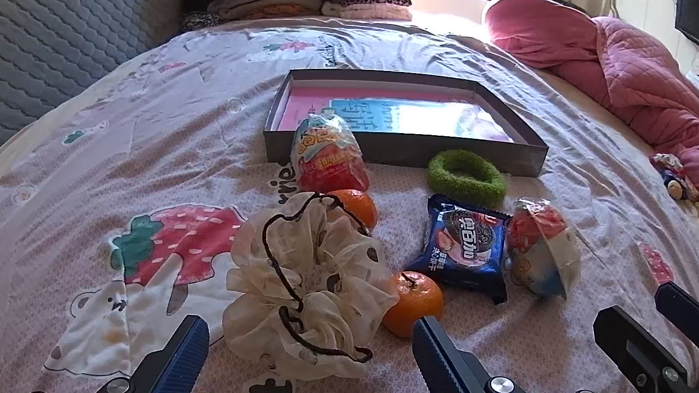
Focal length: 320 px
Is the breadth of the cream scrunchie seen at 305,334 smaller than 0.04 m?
No
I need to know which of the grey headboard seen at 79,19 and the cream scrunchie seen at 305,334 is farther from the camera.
grey headboard
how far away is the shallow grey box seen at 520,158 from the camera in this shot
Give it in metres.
0.28
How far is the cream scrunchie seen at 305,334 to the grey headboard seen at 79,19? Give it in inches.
38
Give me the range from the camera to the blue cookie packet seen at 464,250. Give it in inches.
7
